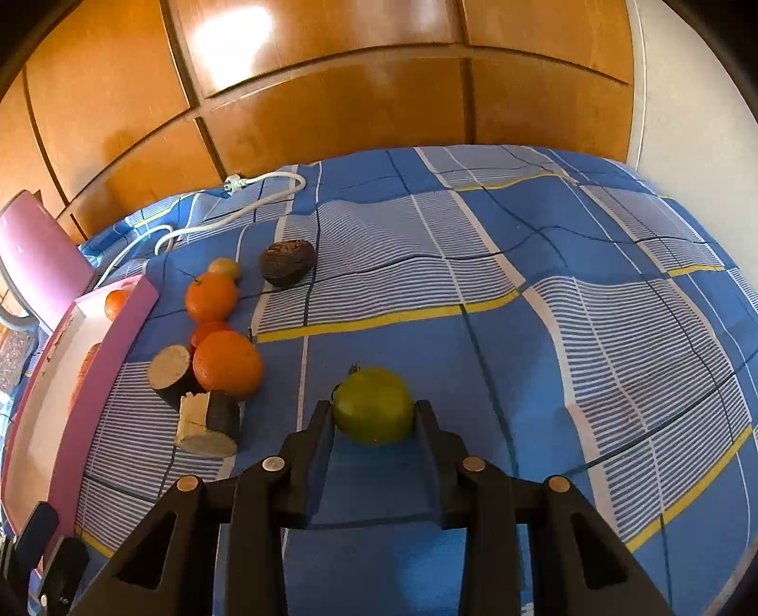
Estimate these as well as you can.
Query: Horizontal direction for moving the big orange at (228, 363) to the green fruit at (374, 406)? (left/right)
Result: Right.
Query: What is the camera-frame offset (left/right, up/down, forward/back) of the big orange at (228, 363) relative to the blue checked cloth at (545, 331)?
Result: 157 millimetres to the left, 15 millimetres down, 0 millimetres back.
Query: Is the width of the green fruit at (374, 406) smaller than 60 millimetres? Write 1 for yes and 0 for no.
Result: 1
